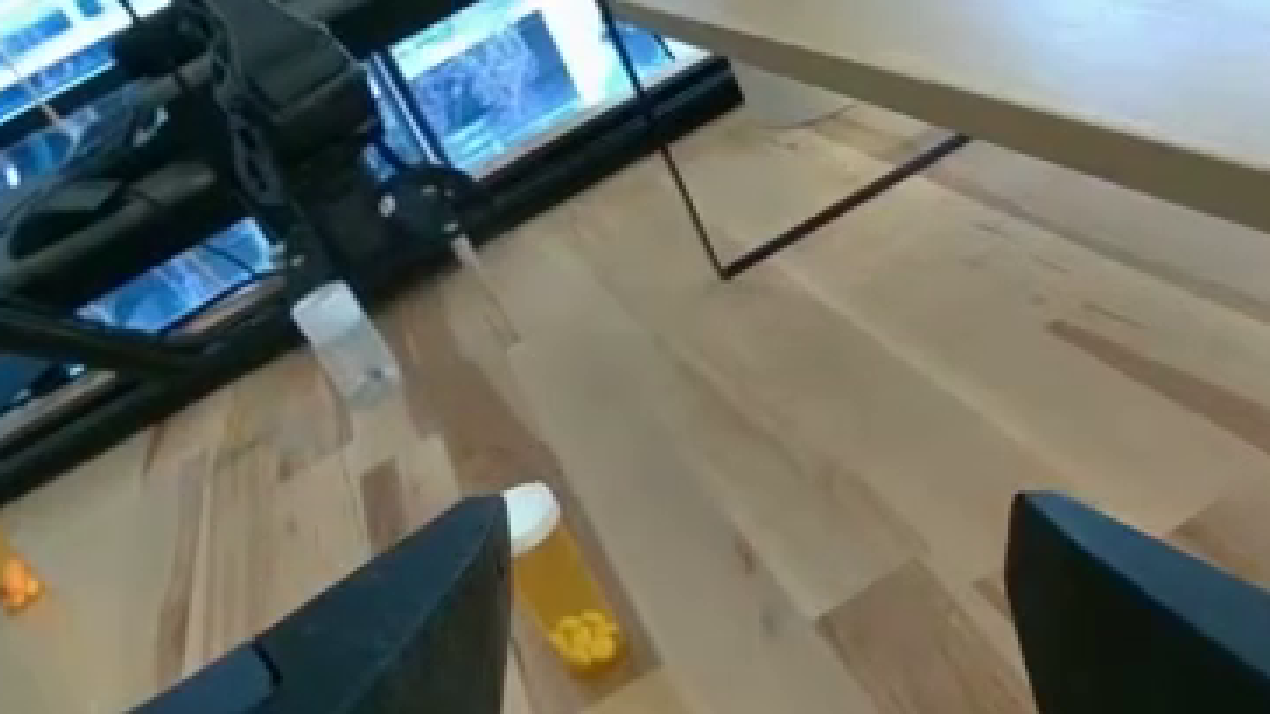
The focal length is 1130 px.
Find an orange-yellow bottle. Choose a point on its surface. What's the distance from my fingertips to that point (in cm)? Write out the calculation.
Where the fingertips would meet: pixel (779, 538), depth: about 10.9 cm
Orange-yellow bottle: pixel (558, 589), depth: about 34.2 cm
Forward = object depth - fingertip depth = 34.2 - 10.9 = 23.3 cm
Right of the fingertips: about -4.4 cm
Down from the fingertips: about 5.5 cm
Distance = sqrt(forward^2 + right^2 + down^2) = sqrt(23.3^2 + (-4.4)^2 + 5.5^2) = 24.3 cm
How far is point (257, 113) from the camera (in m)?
0.675
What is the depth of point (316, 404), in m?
0.640
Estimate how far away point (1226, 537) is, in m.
0.304
